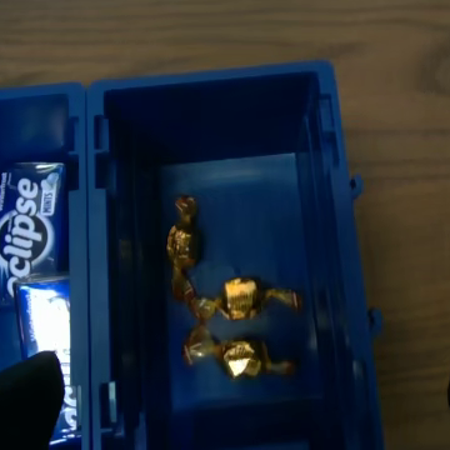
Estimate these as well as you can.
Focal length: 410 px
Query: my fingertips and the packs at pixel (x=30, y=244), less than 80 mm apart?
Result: no
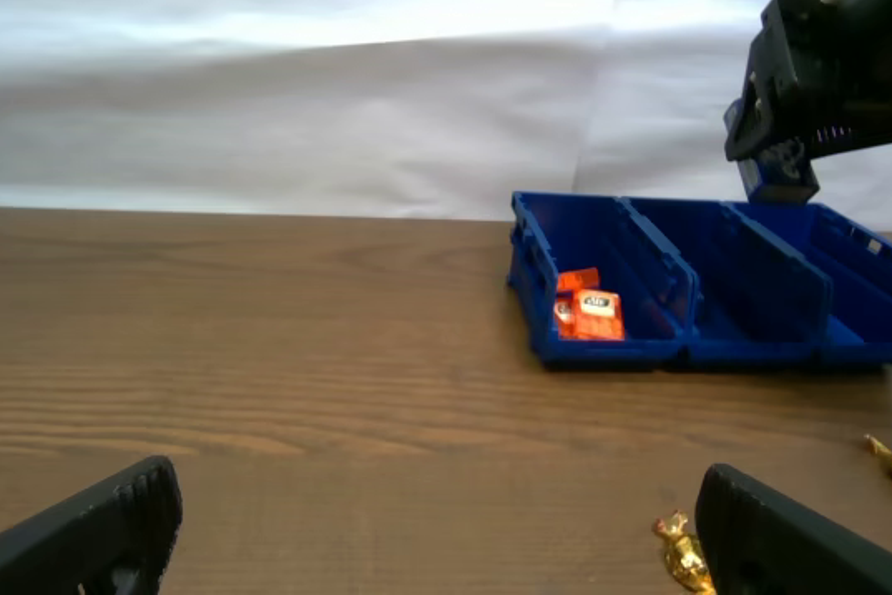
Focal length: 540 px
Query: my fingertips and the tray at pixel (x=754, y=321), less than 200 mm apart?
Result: no
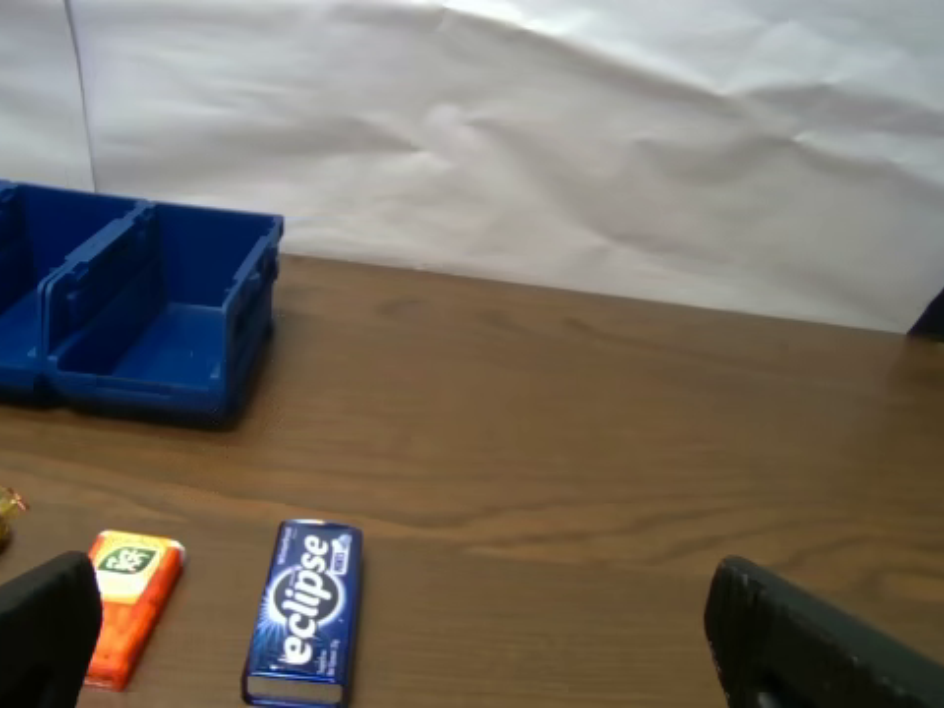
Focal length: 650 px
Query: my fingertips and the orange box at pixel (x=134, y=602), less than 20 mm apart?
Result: no
